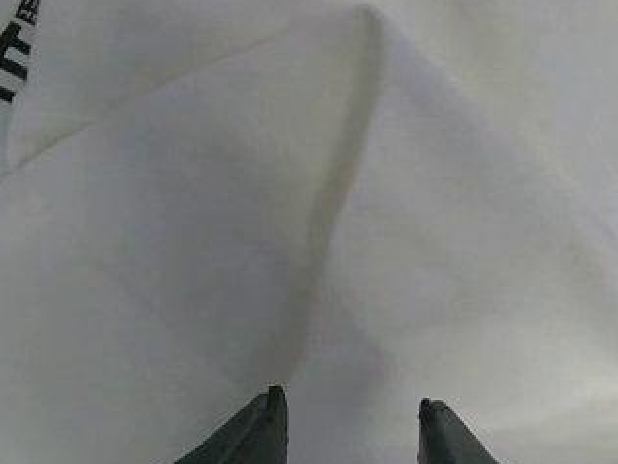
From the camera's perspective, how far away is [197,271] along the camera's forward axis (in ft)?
0.569

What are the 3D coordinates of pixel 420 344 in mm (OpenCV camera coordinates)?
(29, 29, 195)

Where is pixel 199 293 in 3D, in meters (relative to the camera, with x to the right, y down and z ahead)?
(-0.024, 0.014, 0.175)

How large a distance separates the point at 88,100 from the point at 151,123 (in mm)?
12

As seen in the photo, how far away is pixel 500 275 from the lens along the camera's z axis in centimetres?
19.2

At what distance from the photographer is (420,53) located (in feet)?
0.559

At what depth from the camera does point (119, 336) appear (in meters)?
0.173

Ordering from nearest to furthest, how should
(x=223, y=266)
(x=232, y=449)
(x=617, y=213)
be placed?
(x=232, y=449) < (x=223, y=266) < (x=617, y=213)

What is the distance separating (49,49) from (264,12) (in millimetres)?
41

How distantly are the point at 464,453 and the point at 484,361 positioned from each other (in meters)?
0.098

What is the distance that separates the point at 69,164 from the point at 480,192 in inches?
3.65

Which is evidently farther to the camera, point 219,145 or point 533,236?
point 533,236

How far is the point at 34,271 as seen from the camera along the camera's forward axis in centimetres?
16.3

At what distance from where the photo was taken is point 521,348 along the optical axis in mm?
201

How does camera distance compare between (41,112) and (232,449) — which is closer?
(232,449)

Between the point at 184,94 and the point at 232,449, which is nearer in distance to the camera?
the point at 232,449

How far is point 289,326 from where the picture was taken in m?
0.185

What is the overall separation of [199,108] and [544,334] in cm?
10.8

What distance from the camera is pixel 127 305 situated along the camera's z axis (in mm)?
171

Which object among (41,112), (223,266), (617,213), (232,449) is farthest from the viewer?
(617,213)

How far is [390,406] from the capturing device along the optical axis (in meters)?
0.198

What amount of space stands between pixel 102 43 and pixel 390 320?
9.1 centimetres

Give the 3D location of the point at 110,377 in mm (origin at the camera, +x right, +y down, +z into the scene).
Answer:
(-45, 33, 176)
